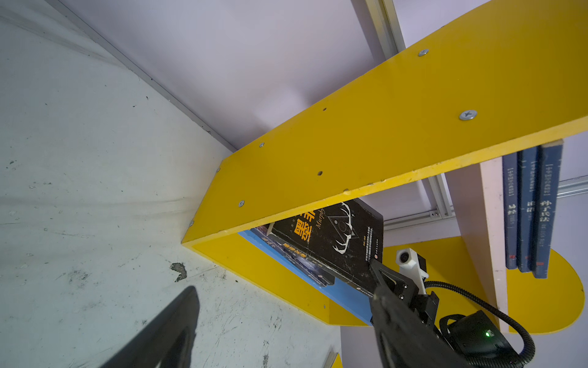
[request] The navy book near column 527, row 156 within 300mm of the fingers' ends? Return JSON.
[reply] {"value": true}
